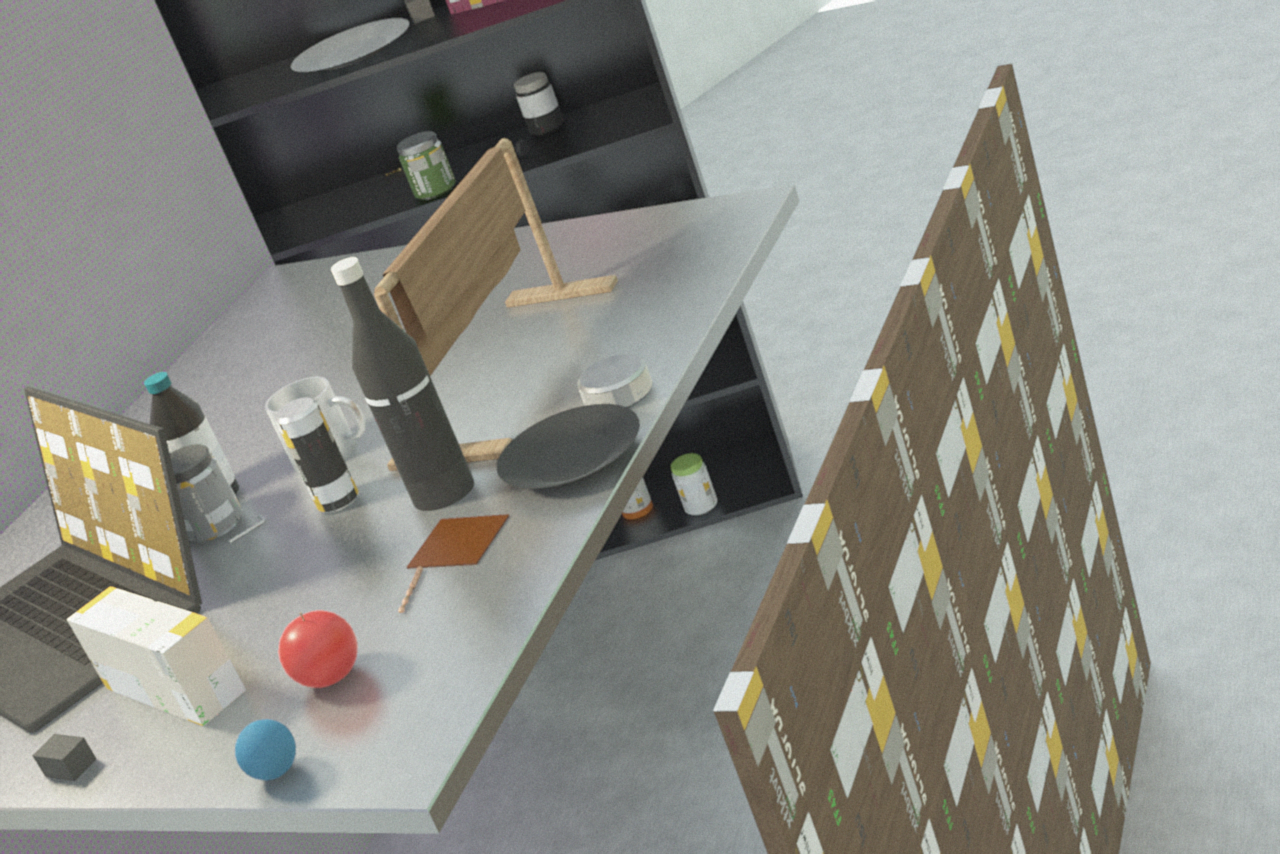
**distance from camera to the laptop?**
221 centimeters.

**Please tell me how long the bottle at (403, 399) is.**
31 centimeters.

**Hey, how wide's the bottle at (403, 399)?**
7 centimeters.

